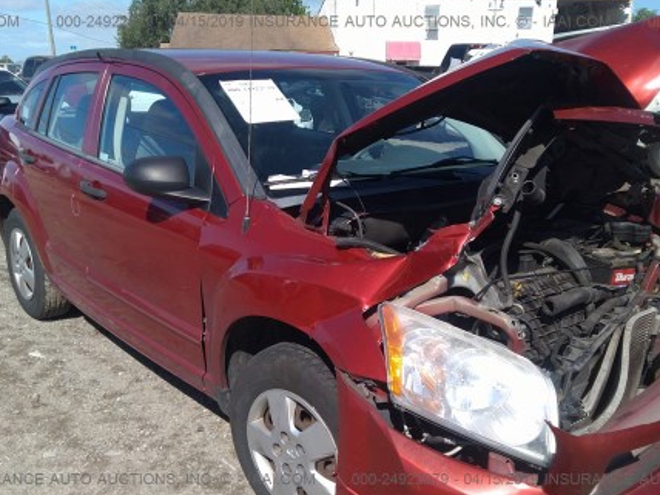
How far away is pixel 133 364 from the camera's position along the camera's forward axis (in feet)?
13.6

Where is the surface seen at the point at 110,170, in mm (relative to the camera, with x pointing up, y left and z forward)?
(383, 1101, 3482)

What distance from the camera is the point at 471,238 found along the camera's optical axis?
7.51 feet

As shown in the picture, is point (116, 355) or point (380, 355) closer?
point (380, 355)

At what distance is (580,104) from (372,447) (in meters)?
1.44

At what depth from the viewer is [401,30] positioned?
28.7 m

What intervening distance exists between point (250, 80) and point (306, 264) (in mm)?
1112

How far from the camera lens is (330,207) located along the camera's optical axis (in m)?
2.78

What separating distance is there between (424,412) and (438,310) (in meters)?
0.41

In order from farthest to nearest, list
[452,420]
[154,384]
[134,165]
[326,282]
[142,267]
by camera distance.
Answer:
1. [154,384]
2. [142,267]
3. [134,165]
4. [326,282]
5. [452,420]

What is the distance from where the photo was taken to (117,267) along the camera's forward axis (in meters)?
3.48

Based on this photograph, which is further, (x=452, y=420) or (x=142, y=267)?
(x=142, y=267)

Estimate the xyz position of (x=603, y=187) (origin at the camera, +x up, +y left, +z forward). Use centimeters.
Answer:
(26, -117, 293)

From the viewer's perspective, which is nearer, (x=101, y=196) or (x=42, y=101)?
(x=101, y=196)

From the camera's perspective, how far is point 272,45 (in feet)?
51.0

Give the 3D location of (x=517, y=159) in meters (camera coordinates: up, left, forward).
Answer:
(0.32, -0.69, 2.55)

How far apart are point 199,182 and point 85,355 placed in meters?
1.94

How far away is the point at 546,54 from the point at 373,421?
1250mm

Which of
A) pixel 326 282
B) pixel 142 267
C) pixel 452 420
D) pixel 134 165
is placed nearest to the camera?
pixel 452 420

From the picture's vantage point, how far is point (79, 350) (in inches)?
171

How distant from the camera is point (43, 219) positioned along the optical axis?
425cm

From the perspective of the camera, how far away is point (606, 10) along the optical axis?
3117 centimetres

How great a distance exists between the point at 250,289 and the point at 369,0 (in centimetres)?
2765
